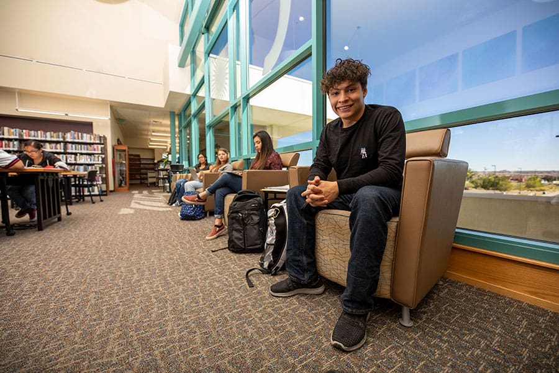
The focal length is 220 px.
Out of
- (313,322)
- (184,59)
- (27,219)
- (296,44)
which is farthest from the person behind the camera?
(184,59)

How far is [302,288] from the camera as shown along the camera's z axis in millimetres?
1222

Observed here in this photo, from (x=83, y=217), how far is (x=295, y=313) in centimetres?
402

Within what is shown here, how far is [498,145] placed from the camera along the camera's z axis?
1.29m

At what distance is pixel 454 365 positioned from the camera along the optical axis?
0.75 meters

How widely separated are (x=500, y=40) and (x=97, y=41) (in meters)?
10.4

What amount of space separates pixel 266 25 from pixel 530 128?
3.58m

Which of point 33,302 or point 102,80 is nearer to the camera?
point 33,302

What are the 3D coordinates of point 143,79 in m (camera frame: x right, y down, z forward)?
(-4.88, -3.81, 7.98)

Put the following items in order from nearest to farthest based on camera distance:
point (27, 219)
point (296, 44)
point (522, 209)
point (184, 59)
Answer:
point (522, 209), point (296, 44), point (27, 219), point (184, 59)

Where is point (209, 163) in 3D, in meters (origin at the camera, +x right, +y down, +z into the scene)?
(-1.86, -0.60, 5.88)

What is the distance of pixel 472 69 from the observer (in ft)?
4.45

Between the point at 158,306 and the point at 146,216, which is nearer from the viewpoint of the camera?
the point at 158,306

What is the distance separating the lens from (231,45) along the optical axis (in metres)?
4.44

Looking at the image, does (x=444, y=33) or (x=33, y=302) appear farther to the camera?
(x=444, y=33)

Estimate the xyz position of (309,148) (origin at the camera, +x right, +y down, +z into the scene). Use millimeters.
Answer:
(346, -441, 2619)

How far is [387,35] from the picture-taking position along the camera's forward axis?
6.18 feet

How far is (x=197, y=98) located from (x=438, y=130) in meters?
7.34

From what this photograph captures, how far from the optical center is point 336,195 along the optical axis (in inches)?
42.8

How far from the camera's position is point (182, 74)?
724 centimetres

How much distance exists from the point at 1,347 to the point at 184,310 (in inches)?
25.3

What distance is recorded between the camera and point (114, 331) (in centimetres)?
93

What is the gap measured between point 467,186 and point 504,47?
2.60 feet
